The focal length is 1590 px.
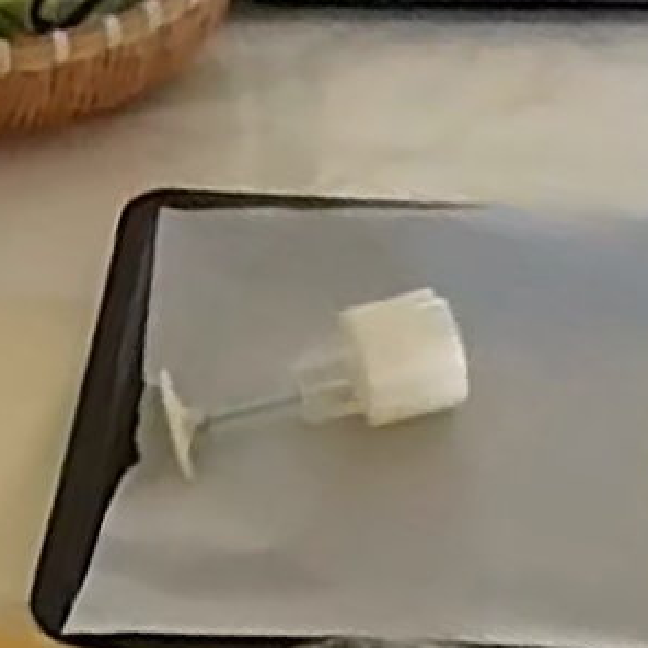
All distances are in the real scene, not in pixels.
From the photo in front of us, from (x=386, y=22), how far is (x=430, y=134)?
0.12 m

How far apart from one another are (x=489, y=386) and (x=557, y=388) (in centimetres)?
3.5

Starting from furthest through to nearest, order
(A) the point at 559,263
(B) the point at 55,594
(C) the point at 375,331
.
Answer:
(A) the point at 559,263 > (C) the point at 375,331 > (B) the point at 55,594

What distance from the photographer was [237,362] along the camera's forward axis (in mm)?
799

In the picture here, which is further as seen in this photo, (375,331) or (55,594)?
(375,331)

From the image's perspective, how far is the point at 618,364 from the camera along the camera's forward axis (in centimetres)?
81.4

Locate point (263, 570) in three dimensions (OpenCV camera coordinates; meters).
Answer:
(-0.027, 0.112, 0.720)

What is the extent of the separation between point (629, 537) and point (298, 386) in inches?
6.81

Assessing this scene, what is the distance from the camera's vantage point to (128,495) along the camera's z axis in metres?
0.73

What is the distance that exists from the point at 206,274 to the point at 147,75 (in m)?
0.17

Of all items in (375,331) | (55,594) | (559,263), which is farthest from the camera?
(559,263)

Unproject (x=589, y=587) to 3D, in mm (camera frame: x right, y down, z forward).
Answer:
(122, 121, 725)

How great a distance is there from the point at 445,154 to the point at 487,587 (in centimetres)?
36.1

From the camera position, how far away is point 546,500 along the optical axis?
764 millimetres

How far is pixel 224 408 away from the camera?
0.78m

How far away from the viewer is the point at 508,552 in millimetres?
742

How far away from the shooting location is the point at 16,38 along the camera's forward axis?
886mm

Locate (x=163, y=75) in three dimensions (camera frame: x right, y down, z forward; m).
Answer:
(-0.097, -0.149, 0.953)

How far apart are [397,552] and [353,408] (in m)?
0.08

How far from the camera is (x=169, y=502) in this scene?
0.73 meters

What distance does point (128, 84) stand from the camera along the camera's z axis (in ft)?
3.07
